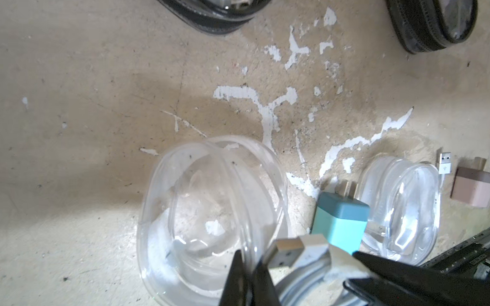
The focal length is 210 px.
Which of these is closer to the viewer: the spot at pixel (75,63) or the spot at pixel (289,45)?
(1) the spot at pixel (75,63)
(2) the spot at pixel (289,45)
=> 1
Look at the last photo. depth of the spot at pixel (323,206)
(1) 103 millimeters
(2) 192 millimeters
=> 2
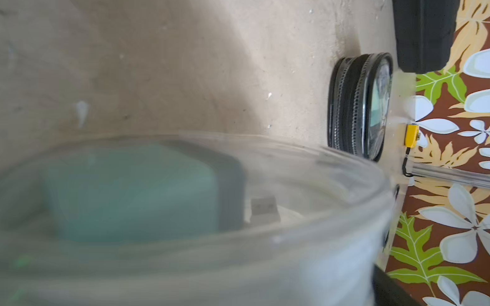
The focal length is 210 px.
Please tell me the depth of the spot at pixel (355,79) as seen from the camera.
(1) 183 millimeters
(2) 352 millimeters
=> 1
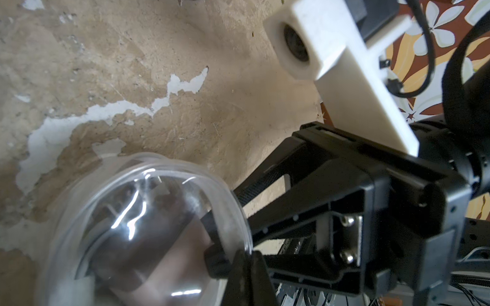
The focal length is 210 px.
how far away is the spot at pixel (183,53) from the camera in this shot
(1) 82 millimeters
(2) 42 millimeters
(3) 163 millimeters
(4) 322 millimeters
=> 3
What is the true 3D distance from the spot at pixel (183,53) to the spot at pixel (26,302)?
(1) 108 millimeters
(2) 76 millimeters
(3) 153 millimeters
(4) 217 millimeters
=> 3
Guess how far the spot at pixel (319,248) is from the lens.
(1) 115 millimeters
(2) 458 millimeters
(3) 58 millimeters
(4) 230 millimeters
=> 1
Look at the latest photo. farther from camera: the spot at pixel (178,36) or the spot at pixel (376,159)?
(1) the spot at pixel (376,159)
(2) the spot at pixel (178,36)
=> 2
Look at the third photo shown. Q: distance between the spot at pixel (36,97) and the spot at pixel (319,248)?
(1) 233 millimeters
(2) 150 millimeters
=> 2
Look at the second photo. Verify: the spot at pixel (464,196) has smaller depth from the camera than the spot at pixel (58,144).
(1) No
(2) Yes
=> 1
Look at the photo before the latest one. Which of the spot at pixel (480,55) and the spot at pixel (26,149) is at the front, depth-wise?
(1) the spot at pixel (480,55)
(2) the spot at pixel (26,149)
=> 2
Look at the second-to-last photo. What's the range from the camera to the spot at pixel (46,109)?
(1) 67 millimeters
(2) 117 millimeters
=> 1
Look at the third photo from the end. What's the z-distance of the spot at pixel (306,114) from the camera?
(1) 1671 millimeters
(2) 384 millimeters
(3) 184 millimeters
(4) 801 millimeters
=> 3
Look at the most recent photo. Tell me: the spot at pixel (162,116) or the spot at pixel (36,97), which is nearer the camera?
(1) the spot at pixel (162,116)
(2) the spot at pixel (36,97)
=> 2
